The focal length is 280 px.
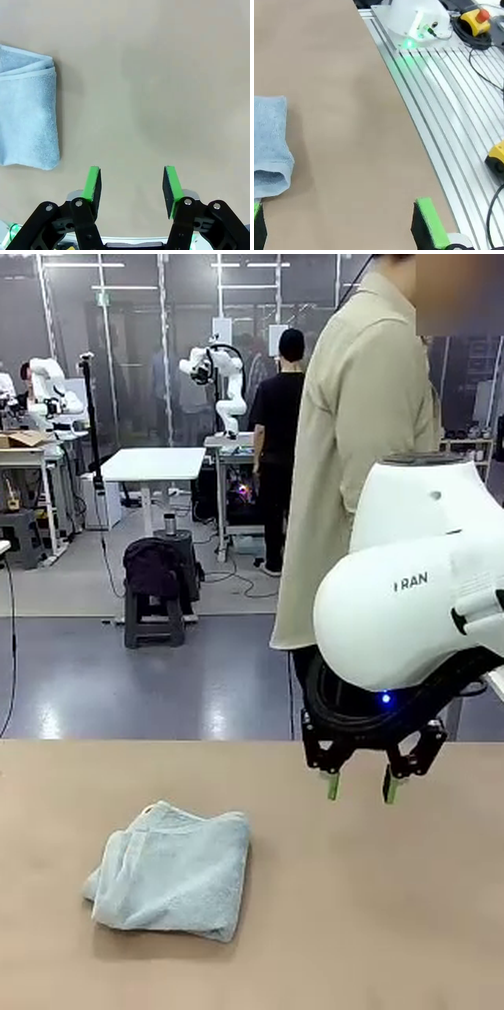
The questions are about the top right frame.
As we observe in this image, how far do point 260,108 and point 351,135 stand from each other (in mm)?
142

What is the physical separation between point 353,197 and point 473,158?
1.140ft

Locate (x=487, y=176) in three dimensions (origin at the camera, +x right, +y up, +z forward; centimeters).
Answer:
(23.9, -10.9, 58.0)

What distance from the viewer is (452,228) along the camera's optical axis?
34.8 centimetres

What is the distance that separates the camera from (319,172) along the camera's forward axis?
0.363 metres

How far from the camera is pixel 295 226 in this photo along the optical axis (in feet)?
1.027

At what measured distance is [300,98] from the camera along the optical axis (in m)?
0.433

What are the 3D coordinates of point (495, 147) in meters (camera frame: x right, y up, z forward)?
(0.247, -0.045, 0.564)

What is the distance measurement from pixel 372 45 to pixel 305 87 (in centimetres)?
17.5

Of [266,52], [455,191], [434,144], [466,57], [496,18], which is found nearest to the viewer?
[266,52]

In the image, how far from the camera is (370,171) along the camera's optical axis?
37.9cm

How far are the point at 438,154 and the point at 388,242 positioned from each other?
300 millimetres

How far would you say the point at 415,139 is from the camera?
0.425 meters

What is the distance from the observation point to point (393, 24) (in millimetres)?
801

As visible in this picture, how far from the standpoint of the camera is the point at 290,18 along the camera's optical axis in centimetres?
57.0

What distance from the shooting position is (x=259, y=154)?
14.14 inches

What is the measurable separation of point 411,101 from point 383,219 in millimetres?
380

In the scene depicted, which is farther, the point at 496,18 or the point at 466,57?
the point at 496,18

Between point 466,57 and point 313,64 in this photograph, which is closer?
point 313,64

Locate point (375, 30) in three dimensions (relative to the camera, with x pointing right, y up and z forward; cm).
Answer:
(-0.5, 28.3, 82.6)

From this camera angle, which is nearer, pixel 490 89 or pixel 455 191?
pixel 455 191

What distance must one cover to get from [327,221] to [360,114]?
6.93 inches

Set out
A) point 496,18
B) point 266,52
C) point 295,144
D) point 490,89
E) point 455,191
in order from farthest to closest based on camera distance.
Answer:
1. point 496,18
2. point 490,89
3. point 455,191
4. point 266,52
5. point 295,144
